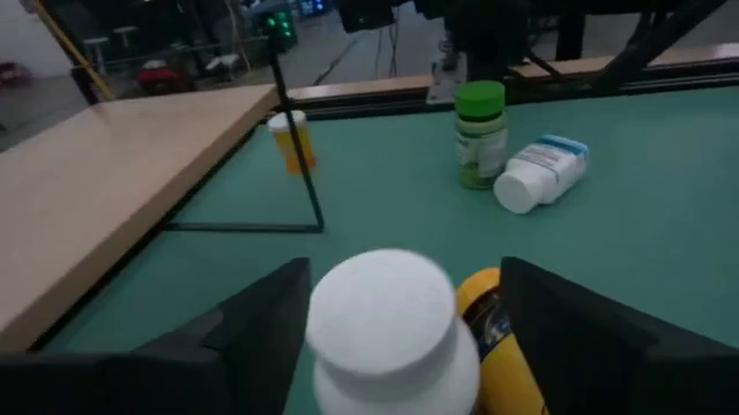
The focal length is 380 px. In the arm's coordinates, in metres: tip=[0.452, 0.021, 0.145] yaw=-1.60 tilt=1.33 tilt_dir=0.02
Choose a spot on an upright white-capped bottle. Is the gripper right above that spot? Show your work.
Upright white-capped bottle: at (385, 317)
Going straight down, the gripper lands at: (414, 314)
Error right in the image ≈ -0.009 m
Error up in the image ≈ 0.000 m
Image right, in the arm's axes = (cos(yaw), sin(yaw)) = (cos(-1.60), sin(-1.60)) = (-0.029, -1.000)
Image up, in the arm's axes = (-sin(yaw), cos(yaw)) = (1.000, -0.029)
Move = error right × image right + error up × image up = -0.009 × (-0.029, -1.000) + 0.000 × (1.000, -0.029) = (0.000, 0.009) m
Target = tip + move = (0.452, 0.021) + (0.000, 0.009) = (0.452, 0.030) m
Length of the move = √(0.000² + 0.009²) = 0.009 m
Lined up (within 0.02 m)? 0.009 < 0.02, so yes
